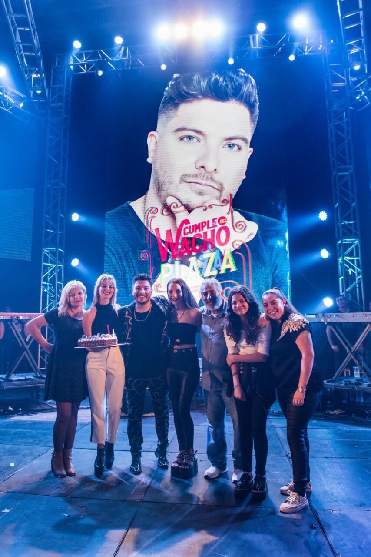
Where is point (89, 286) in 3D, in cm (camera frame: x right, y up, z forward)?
(-208, -18, 757)

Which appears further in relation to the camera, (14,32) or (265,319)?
(14,32)

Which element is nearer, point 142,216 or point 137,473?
point 137,473

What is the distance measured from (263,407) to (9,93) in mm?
8063

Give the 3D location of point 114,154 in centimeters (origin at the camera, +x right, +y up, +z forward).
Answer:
(-155, 269, 761)

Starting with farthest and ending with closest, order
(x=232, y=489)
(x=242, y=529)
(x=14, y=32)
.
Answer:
(x=14, y=32) → (x=232, y=489) → (x=242, y=529)

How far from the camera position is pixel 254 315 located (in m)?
2.55

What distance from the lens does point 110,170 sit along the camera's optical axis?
7578 mm

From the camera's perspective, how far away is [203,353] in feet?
9.59

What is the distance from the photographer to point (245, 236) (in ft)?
22.1

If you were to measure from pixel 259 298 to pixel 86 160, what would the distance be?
16.0 ft

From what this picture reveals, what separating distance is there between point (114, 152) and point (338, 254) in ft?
16.7

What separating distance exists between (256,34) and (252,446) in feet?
25.1

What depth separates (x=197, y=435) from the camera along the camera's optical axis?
155 inches

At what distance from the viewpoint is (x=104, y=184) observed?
7.59m

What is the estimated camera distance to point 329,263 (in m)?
6.79

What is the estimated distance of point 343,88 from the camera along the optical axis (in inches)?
277

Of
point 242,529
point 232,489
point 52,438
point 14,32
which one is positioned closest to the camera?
point 242,529

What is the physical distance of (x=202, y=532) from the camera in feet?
6.44

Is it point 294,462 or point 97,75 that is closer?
point 294,462

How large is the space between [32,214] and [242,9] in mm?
6316

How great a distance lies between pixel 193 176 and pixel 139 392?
479cm

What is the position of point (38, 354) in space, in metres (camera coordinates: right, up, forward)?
(-3.04, -1.57, 7.20)
